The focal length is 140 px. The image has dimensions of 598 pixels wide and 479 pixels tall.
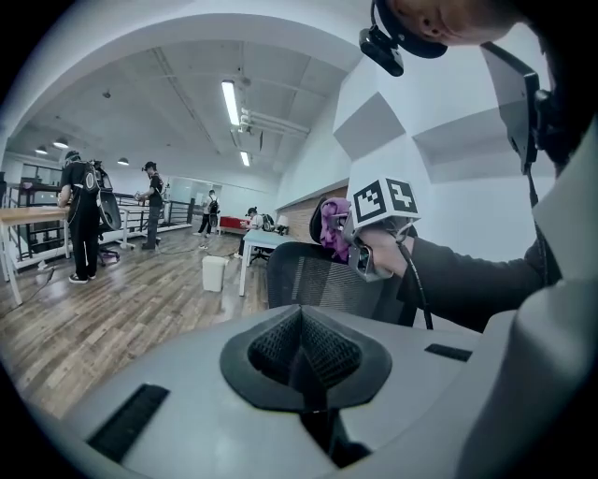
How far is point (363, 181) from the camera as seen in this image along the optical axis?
703mm

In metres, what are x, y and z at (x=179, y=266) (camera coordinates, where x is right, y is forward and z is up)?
(-2.149, 2.057, -0.539)

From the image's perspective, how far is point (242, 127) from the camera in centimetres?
244.1

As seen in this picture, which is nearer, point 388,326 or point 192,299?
point 388,326

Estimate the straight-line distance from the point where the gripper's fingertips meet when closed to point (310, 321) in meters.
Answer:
0.020

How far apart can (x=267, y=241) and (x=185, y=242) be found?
3.252m

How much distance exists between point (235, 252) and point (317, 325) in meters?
4.017

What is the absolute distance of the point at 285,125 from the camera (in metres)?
2.317

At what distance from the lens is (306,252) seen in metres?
0.400

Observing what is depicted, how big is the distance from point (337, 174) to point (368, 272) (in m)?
1.083

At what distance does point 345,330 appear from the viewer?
68mm

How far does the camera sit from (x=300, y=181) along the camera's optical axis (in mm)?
2326

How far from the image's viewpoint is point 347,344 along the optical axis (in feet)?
0.201

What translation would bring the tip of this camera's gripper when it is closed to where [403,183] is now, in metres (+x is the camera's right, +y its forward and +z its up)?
(0.154, 0.071, 0.135)

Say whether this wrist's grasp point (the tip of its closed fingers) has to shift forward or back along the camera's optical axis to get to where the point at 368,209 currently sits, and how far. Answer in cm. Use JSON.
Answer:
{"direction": "forward", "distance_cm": 8.5}

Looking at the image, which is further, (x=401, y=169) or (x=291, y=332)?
(x=401, y=169)

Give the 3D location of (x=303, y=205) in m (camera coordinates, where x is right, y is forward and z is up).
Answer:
(0.076, 2.427, 0.548)

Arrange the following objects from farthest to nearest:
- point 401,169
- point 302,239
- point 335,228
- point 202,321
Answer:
point 302,239
point 202,321
point 401,169
point 335,228

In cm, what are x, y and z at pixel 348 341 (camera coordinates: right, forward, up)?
(2.6, 6.1, -5.5)

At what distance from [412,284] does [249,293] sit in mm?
2121

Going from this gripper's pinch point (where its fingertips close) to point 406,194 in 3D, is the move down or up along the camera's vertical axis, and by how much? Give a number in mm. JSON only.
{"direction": "up", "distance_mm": 117}

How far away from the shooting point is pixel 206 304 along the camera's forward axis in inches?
55.38

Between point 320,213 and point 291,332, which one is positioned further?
point 320,213

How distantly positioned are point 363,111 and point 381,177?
2.035 ft

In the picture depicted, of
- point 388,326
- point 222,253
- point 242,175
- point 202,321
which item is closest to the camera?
point 388,326

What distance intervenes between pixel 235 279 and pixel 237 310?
838 mm

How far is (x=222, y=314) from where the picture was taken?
1330mm
